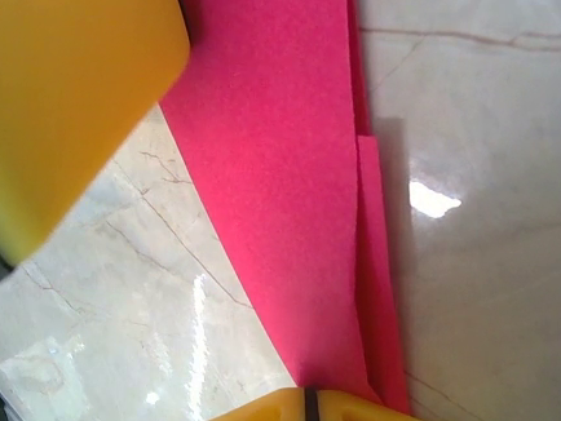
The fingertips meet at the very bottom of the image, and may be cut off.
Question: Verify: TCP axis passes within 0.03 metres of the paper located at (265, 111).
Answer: No

